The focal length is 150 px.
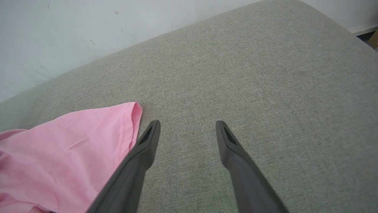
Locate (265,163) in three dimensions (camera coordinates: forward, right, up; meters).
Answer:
(0.150, 0.080, -0.061)

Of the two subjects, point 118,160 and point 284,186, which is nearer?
point 284,186

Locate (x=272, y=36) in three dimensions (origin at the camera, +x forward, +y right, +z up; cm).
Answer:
(24.8, 14.6, 12.1)

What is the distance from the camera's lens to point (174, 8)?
0.419m

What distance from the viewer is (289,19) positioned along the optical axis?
26.8cm

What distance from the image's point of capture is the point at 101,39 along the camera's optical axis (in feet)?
1.510

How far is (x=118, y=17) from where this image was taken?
0.414m

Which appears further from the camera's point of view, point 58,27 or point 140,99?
point 58,27

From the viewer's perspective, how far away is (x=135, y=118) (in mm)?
210

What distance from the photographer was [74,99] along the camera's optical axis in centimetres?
28.4

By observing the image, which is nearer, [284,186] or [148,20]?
[284,186]

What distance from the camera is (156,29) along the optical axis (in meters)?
0.460

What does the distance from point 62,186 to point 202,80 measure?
0.235 meters

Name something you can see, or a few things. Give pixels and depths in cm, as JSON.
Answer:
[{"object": "leg hem", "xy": [130, 124], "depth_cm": 20.2}]

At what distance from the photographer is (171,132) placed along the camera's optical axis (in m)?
0.191

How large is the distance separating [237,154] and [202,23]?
333 mm

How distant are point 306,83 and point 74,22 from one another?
568 mm

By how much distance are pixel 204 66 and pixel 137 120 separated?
135 mm
